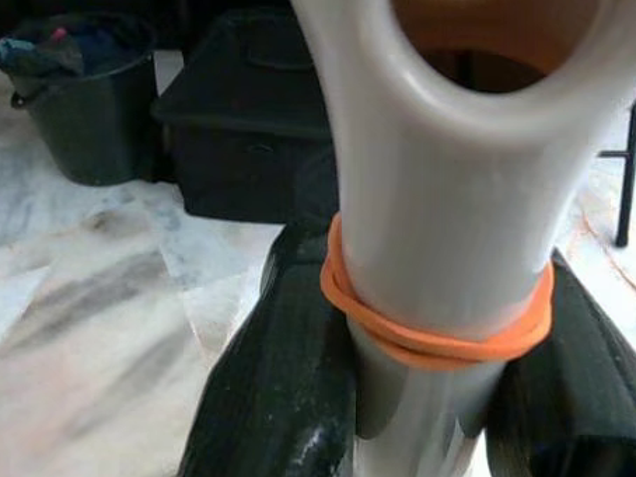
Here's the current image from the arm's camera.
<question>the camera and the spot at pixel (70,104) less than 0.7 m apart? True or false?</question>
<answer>false</answer>
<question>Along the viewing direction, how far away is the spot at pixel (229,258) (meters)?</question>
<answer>1.036</answer>
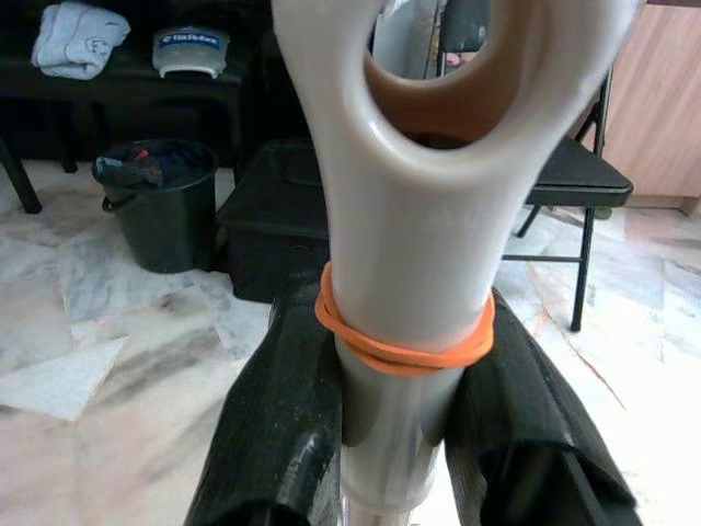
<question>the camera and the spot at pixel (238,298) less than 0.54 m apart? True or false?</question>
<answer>false</answer>
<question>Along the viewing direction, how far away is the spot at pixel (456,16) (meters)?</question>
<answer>0.949</answer>
